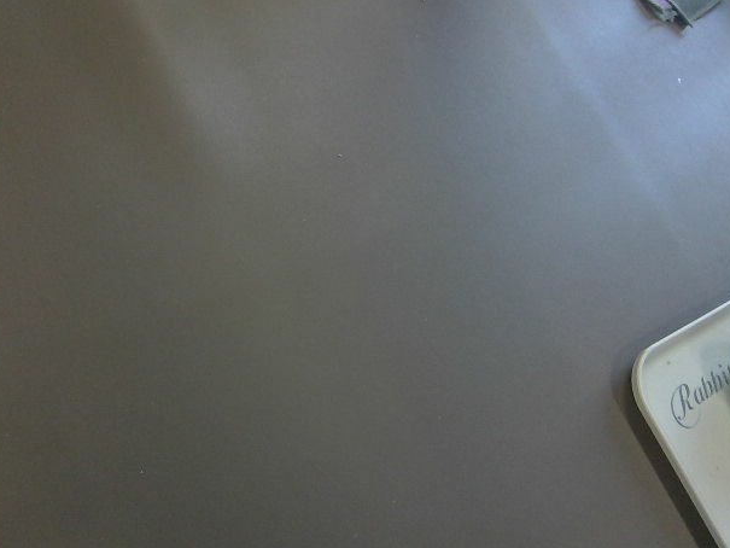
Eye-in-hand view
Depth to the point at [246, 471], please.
11.8 inches
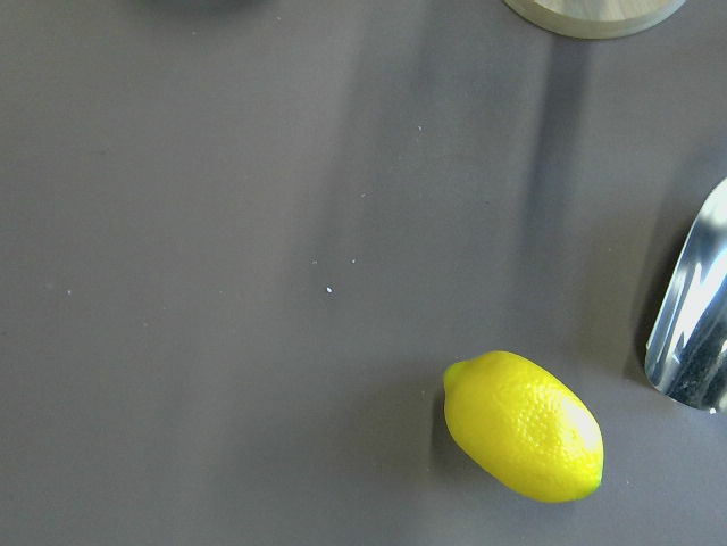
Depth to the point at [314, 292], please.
13.0 inches
